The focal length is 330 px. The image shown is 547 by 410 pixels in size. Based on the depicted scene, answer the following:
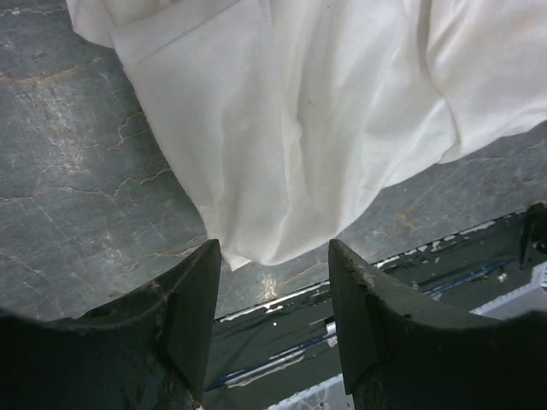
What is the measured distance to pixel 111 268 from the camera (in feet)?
0.68

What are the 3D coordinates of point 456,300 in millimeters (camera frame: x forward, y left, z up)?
(364, -196, -105)

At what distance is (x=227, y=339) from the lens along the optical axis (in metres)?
0.26

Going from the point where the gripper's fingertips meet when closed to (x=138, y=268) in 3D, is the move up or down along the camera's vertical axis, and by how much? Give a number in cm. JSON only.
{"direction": "down", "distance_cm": 2.2}

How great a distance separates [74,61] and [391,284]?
0.18 metres

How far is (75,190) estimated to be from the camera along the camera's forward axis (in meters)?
0.18

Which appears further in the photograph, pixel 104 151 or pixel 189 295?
pixel 104 151

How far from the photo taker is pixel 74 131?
6.91 inches

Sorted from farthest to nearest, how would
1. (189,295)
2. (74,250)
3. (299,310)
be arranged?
1. (299,310)
2. (74,250)
3. (189,295)

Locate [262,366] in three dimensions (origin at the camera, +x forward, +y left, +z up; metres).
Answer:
(0.285, 0.014, -0.139)

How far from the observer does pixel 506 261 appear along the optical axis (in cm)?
37.6

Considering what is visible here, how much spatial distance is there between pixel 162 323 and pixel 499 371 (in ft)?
0.20

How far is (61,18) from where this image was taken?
0.16 m

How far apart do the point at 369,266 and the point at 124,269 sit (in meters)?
0.17

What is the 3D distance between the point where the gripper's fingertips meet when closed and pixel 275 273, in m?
0.12

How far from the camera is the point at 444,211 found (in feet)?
1.02

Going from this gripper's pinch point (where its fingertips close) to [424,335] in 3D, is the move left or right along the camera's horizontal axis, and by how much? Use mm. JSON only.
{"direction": "right", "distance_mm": 26}

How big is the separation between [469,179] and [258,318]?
9.04 inches

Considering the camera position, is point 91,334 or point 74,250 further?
point 74,250

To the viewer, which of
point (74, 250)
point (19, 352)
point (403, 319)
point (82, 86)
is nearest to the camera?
point (19, 352)

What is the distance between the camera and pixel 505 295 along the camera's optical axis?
1.324ft

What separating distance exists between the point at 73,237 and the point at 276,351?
185 millimetres

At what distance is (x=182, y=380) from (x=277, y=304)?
18.8 cm

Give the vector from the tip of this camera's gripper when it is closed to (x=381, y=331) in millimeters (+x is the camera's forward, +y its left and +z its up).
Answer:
(-75, -25, -9)

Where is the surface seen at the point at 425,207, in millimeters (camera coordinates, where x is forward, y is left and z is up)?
(298, -132, -2)

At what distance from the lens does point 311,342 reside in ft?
0.98

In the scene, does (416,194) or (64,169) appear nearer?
(64,169)
